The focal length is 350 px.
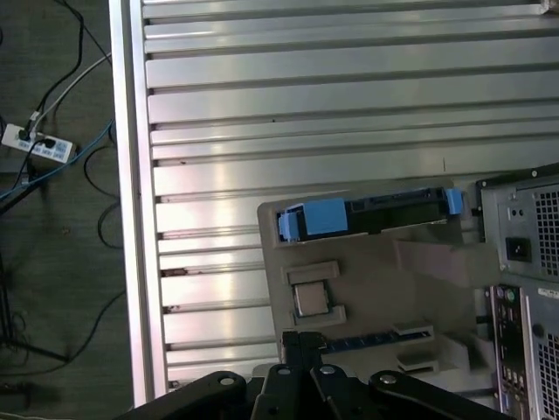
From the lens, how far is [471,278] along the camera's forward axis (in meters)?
0.234

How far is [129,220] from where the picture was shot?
37.3cm

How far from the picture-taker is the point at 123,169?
1.234 ft

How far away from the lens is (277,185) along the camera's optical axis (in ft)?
1.248

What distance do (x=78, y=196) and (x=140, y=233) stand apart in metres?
0.993

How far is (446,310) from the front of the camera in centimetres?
37.3

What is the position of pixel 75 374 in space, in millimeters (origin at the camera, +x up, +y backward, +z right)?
(-551, -1182, -696)

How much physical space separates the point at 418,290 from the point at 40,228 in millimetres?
1277

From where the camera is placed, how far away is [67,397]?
1.180 meters

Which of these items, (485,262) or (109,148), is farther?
(109,148)

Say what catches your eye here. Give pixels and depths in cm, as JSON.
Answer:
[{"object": "disk", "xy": [376, 215], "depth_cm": 22.4}, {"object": "processor chip", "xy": [311, 299], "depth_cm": 35.9}]

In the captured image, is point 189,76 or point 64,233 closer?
point 189,76

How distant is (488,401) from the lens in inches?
14.85

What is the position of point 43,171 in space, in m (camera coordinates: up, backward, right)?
(0.146, -1.193, -0.814)

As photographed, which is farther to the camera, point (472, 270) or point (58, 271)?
point (58, 271)

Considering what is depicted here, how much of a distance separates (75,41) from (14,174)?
1.695ft

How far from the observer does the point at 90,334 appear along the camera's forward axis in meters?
1.188

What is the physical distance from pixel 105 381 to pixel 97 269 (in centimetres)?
38.3
